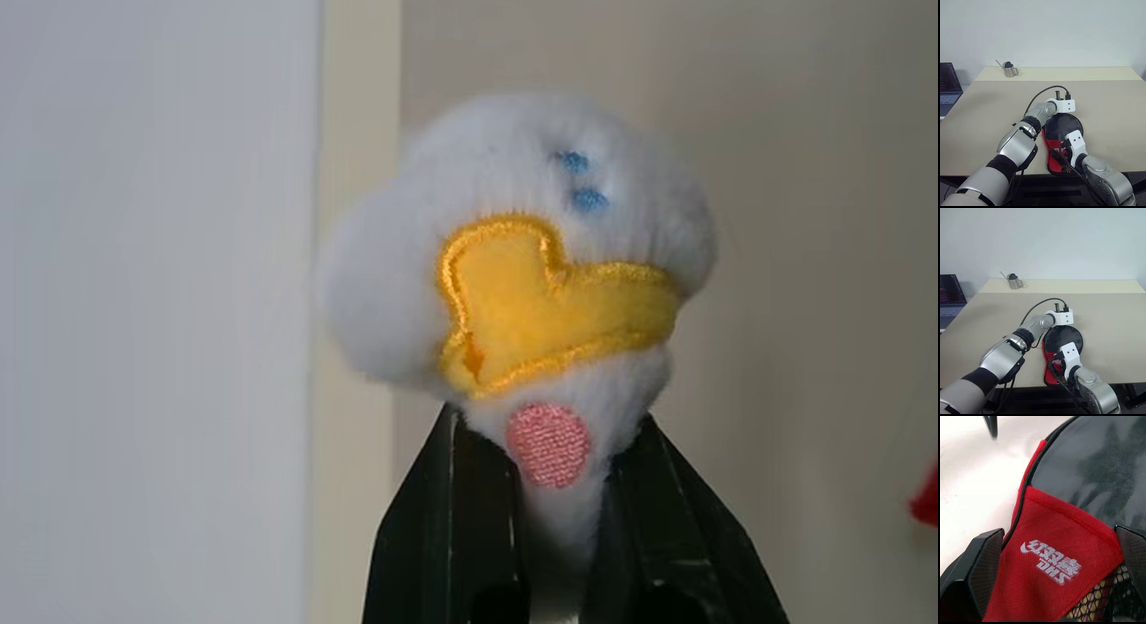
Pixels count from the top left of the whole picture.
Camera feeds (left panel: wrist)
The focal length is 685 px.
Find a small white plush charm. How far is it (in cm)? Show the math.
Location: (521, 258)
Opposite edges: (322, 265), (655, 397)
Span in pixels = sqrt((655 - 322)^2 + (397 - 265)^2) = 358 px
Real span: about 4.0 cm
Distance from the camera = focal length * real span / span in pixels = 685 * 4.0 / 358 = 7.7 cm
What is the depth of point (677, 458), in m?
0.07
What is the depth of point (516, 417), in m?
0.07
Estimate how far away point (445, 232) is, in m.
0.07
